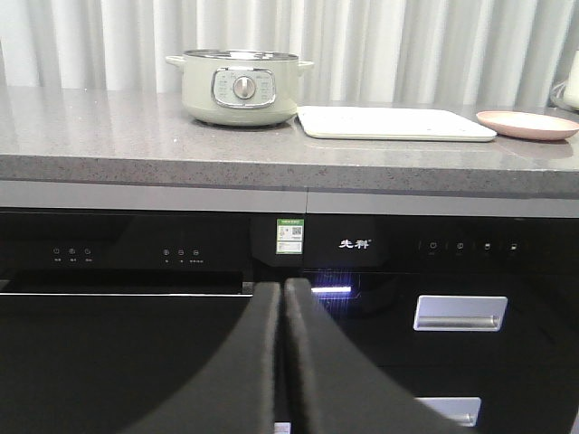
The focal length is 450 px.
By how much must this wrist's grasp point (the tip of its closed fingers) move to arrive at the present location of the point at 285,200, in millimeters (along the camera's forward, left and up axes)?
(593, -10, 27)

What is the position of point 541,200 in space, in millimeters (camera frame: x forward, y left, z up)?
(731, -422, -3)

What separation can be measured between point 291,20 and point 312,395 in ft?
4.113

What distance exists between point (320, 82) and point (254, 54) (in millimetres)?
327

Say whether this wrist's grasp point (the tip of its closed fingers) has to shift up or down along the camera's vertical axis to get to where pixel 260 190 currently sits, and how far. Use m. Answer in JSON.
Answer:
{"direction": "up", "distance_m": 0.043}

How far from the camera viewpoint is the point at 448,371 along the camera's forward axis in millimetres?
860

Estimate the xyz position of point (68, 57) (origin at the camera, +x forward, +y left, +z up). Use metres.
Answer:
(1.235, 0.574, 0.385)

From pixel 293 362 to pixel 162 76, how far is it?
1251 millimetres

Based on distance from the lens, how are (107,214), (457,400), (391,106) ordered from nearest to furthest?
(107,214)
(457,400)
(391,106)

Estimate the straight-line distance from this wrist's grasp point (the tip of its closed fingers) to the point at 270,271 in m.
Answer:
0.650

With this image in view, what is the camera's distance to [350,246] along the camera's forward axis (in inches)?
29.59

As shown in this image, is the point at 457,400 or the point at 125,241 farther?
the point at 457,400

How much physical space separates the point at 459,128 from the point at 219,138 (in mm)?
485

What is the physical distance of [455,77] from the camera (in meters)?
1.289

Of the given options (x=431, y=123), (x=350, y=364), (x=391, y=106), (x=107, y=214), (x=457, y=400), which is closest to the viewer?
(x=350, y=364)

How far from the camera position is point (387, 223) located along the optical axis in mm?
739

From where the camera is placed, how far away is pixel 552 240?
0.763 metres

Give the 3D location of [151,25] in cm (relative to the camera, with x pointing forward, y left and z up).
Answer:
(122.3, 34.4, 46.7)

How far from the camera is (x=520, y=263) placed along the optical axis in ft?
2.551

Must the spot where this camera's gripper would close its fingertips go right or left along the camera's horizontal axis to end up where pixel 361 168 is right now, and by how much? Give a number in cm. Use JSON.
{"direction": "right", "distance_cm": 12.6}

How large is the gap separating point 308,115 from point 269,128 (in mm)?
137

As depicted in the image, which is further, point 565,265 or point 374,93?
point 374,93

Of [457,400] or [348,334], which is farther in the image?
[457,400]

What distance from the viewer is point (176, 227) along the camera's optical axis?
2.374ft

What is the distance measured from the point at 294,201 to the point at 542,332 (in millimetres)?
532

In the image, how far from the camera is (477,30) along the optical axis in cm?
122.6

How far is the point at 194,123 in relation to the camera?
0.903 m
